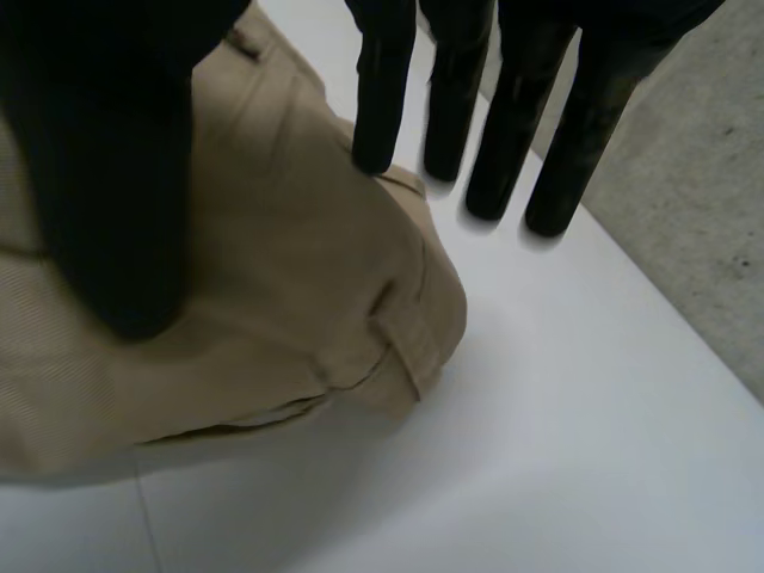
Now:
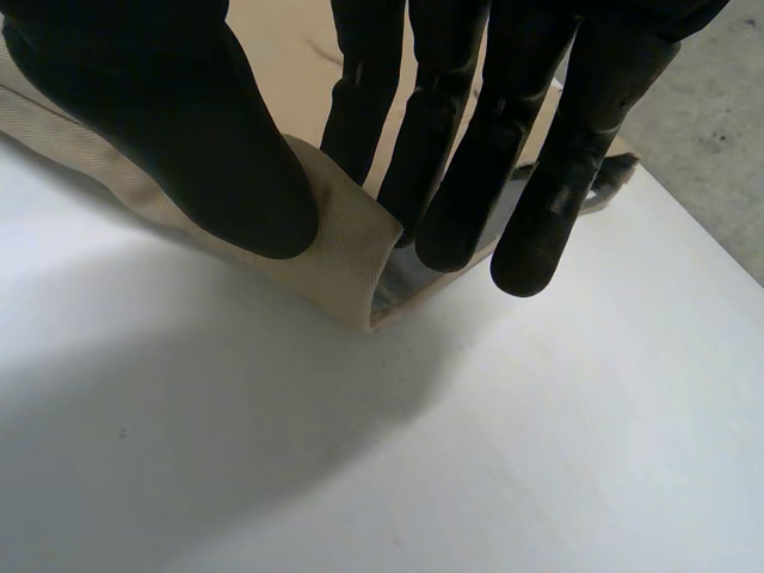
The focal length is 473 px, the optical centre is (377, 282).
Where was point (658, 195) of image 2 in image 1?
[667, 321]
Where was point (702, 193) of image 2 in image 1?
[722, 323]
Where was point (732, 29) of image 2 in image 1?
[752, 148]
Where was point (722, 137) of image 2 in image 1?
[745, 263]
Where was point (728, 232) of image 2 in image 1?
[755, 372]
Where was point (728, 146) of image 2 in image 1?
[752, 273]
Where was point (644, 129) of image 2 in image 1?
[655, 244]
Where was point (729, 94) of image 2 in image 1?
[752, 217]
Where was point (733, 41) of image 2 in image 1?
[754, 160]
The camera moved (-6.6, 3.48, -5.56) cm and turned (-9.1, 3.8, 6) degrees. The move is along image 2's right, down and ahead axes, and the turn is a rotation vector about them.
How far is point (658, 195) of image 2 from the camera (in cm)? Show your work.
Match in image 1: (667, 321)
Lens distortion: small
Corrected for the turn = (667, 321) rotated by (9.1, -3.8, -6) degrees = (625, 218)
Parallax in x = 625 - 658 = -33 px
Pixels from centre = 625 - 377 = 248 px
Depth = (focal length * move right - pixels from centre * move ahead) / parallax = (473 * (-6.6) - 248 * (-5.56)) / (-33) = (-3121.8 - (-1378.88)) / (-33) = -1742.92 / (-33) = 52.8 cm
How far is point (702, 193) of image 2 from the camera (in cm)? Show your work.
Match in image 1: (722, 323)
Lens distortion: small
Corrected for the turn = (722, 323) rotated by (9.1, -3.8, -6) degrees = (676, 214)
Parallax in x = 676 - 702 = -26 px
Pixels from centre = 676 - 377 = 299 px
Depth = (focal length * move right - pixels from centre * move ahead) / parallax = (473 * (-6.6) - 299 * (-5.56)) / (-26) = (-3121.8 - (-1662.44)) / (-26) = -1459.36 / (-26) = 56.1 cm
